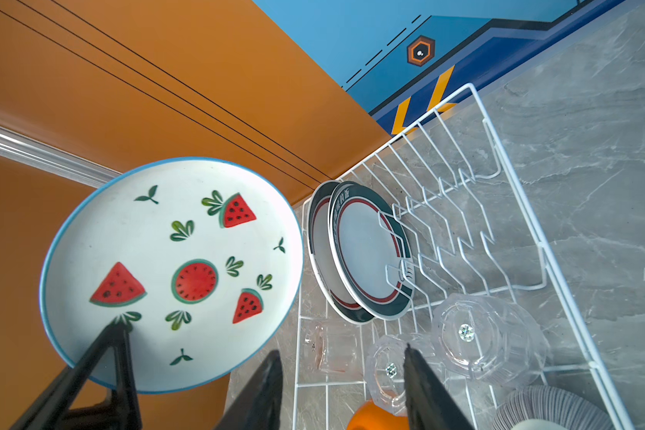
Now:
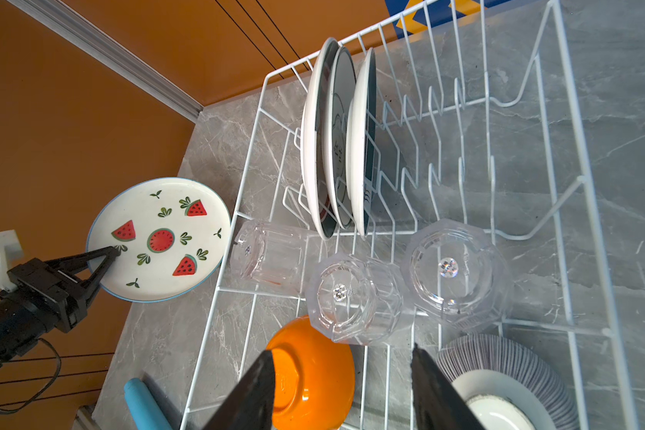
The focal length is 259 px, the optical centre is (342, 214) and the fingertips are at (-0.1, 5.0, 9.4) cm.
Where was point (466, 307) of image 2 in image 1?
[487, 364]
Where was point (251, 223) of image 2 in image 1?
[311, 323]
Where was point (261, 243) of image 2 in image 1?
[322, 338]
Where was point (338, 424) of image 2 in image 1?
out of view
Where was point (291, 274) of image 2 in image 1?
[352, 360]
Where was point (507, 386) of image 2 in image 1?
out of view
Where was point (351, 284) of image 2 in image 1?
[399, 360]
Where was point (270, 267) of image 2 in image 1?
[334, 357]
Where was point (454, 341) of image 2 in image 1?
[505, 398]
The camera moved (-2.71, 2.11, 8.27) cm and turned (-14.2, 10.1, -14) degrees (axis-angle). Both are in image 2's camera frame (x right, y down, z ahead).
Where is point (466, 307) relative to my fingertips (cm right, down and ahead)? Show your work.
Match in image 1: (487, 364)
Lens distortion: small
Corrected for the turn = (487, 364) rotated by (14.2, -10.1, 14) degrees = (395, 301)
Shift in x = 395 - 466 = -71 px
Pixels from centre = 395 - 342 = 53 px
Depth = (focal length × move right - pixels from centre × move ahead) / shift = (259 × (-2.71) - 53 × 8.27) / (-71) = (-701.89 - 438.31) / (-71) = -1140.2 / (-71) = 16.1 cm
Right of the camera ≈ 7.7 cm
Down from the camera ≈ 5.4 cm
Offset = (right, down, depth) - fingertips = (7.7, 5.4, 16.1) - (-0.1, 5.0, 9.4) = (7.8, 0.4, 6.7) cm
Would closing now pinch that exact spot? no
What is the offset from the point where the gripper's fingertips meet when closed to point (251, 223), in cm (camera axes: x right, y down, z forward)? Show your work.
Match in image 1: (311, 323)
Lens distortion: small, but non-square pixels can throw off triangulation
Depth by eye ≈ 30.0 cm
Right of the camera = (x - centre x) × depth / focal length = (251 - 342) × 30.0 / 259 = -10.5 cm
Down from the camera = (y - centre y) × depth / focal length = (223 - 214) × 30.0 / 259 = 1.0 cm
Offset = (right, down, depth) - fingertips = (-10.5, 1.0, 30.0) - (-0.1, 5.0, 9.4) = (-10.4, -4.0, 20.6) cm
Would closing now pinch that exact spot? no
